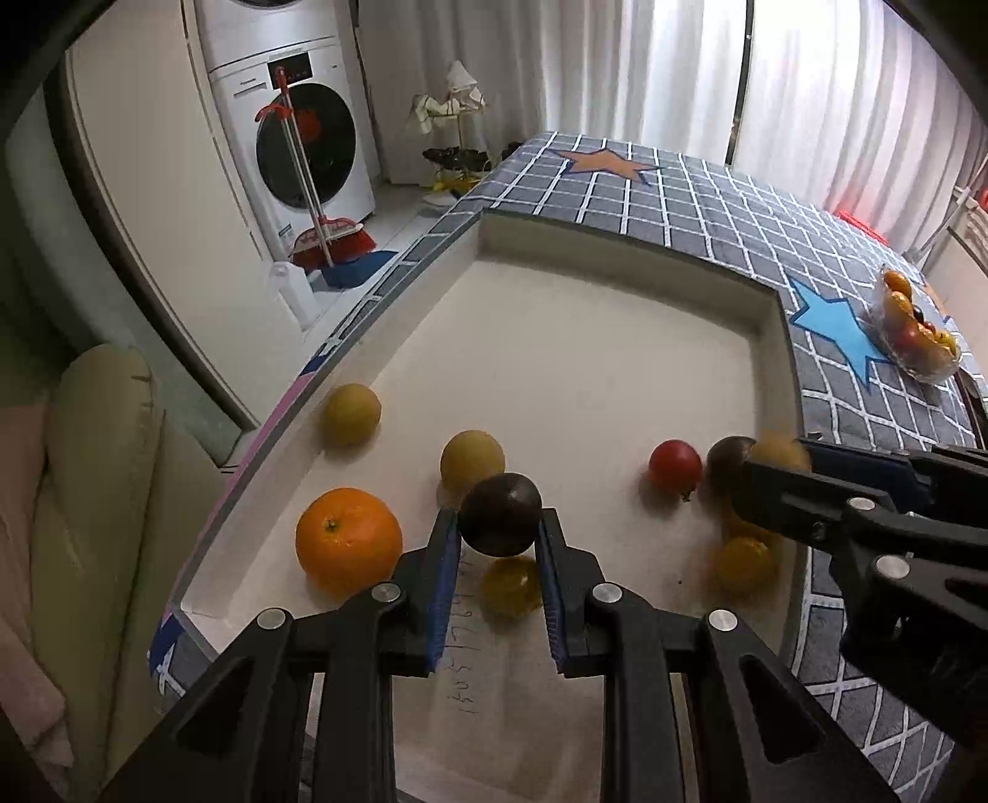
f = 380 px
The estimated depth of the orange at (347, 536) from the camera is 11.1 cm.
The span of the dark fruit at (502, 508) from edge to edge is 2.4 cm.
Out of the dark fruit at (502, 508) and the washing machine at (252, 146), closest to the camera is the dark fruit.
